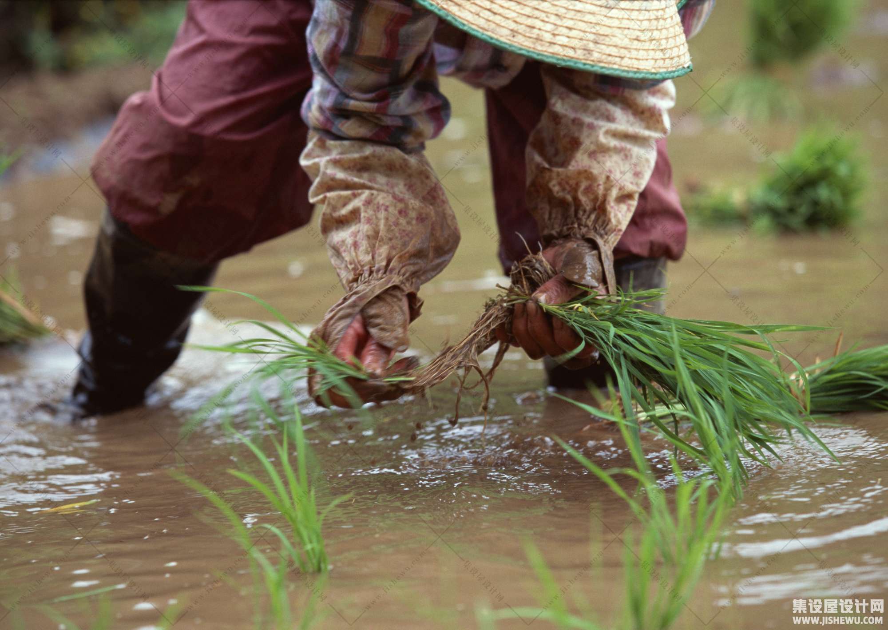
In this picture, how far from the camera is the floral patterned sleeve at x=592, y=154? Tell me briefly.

Approximately 99.8 cm.

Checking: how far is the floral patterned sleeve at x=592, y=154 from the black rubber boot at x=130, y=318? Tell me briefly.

Around 50.5 cm, point to point.

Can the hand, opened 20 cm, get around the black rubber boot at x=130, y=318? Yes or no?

yes

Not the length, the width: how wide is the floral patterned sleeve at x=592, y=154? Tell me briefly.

Probably around 11.3 cm.

